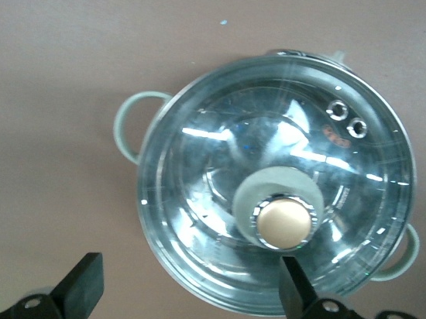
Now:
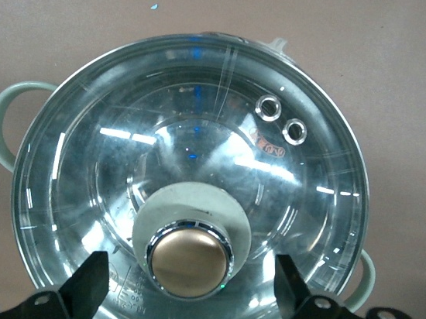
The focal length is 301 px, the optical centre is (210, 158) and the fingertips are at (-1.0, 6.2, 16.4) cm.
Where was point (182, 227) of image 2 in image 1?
[279, 198]
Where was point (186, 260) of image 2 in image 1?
[283, 221]
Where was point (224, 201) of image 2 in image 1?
[304, 180]
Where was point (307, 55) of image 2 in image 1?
[356, 59]
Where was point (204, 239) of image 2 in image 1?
[296, 206]
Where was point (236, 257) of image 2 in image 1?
[316, 220]
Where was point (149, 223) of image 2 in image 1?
[249, 197]
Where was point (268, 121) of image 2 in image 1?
[337, 120]
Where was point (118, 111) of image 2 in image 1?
[197, 114]
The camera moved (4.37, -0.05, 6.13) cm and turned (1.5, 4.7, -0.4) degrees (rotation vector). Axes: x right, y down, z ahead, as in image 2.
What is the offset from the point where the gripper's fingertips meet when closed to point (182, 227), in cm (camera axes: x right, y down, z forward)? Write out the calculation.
In image 1: (279, 198)
Lens distortion: small
Without the rotation = (279, 198) rotated by (-1.5, -4.7, 0.4) degrees = (253, 206)
Disparity in x = 253 - 182 = 71 px
Pixels from centre = 253 - 210 = 43 px
Depth = (focal length * move right - pixels from centre * move ahead) / disparity = (301 * 4.37 - 43 * 6.13) / 71 = (1315.37 - 263.59) / 71 = 1051.78 / 71 = 14.8 cm
Right of the camera = (x - centre x) * depth / focal length = (182 - 210) * 14.8 / 301 = -1.4 cm
Down from the camera = (y - centre y) * depth / focal length = (227 - 158) * 14.8 / 301 = 3.4 cm
Offset = (right, down, depth) - fingertips = (-1.4, 3.4, 14.8) - (-1.0, 6.2, 16.4) = (-0.4, -2.8, -1.6) cm
Between the fingers? no
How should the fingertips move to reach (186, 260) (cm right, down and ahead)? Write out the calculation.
In image 1: (283, 221)
Lens distortion: small
Without the rotation = (283, 221) rotated by (-1.5, -4.7, 0.4) degrees = (257, 229)
Disparity in x = 257 - 186 = 71 px
Pixels from centre = 257 - 210 = 47 px
Depth = (focal length * move right - pixels from centre * move ahead) / disparity = (301 * 4.37 - 47 * 6.13) / 71 = (1315.37 - 288.11) / 71 = 1027.26 / 71 = 14.5 cm
Right of the camera = (x - centre x) * depth / focal length = (186 - 210) * 14.5 / 301 = -1.2 cm
Down from the camera = (y - centre y) * depth / focal length = (260 - 158) * 14.5 / 301 = 4.9 cm
Offset = (right, down, depth) - fingertips = (-1.2, 4.9, 14.5) - (-1.0, 6.2, 16.4) = (-0.2, -1.3, -1.9) cm
Between the fingers? maybe
